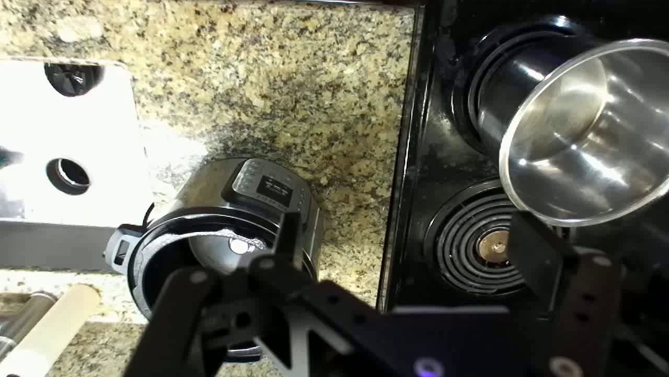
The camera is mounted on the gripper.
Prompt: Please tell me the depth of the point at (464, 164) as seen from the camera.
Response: 54.3 cm from the camera.

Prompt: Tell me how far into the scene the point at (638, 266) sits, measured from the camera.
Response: 68.2 cm or so.

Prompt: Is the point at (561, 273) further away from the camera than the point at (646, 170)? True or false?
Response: False.

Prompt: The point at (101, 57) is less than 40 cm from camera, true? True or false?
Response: False.

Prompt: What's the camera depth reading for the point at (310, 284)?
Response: It's about 9.9 cm away.

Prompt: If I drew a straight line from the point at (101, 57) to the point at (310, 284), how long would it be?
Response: Close to 57.9 cm.

